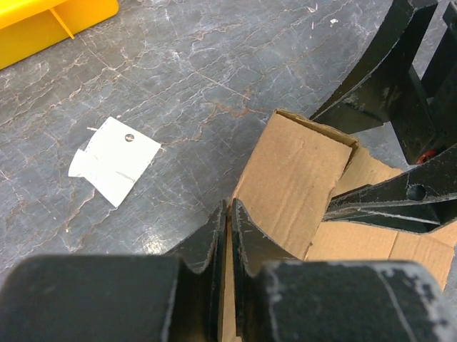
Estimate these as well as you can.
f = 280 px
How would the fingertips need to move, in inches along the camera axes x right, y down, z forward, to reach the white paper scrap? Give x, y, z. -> (-3.7, -1.4, 3.4)
